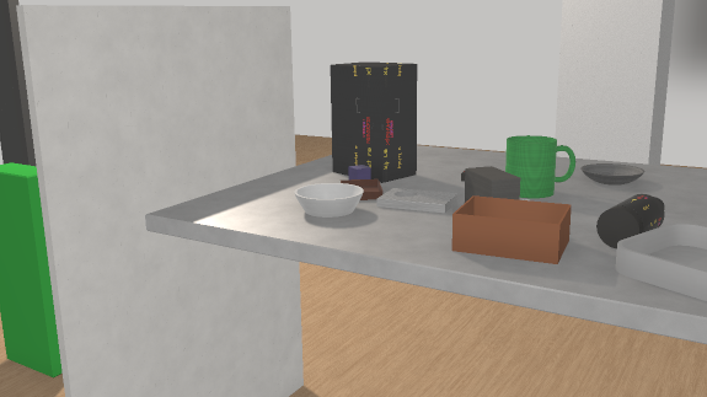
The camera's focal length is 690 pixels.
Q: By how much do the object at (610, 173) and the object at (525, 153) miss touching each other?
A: 6.4cm
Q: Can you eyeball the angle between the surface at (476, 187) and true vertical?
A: 0°
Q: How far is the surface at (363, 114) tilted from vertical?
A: 0°
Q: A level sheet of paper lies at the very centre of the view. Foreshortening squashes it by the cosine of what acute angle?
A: 75°
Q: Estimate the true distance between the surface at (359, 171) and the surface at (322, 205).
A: 24.4cm
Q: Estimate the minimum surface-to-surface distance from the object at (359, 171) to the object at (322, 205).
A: 12.8cm
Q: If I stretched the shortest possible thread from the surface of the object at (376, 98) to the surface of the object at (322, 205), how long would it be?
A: 16.0cm
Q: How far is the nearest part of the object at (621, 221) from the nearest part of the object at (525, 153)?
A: 18.9cm
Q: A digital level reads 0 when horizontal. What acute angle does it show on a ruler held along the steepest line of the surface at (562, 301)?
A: 90°
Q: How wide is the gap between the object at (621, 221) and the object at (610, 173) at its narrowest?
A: 22.0cm
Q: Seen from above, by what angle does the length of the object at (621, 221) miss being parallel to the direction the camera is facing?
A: 41°
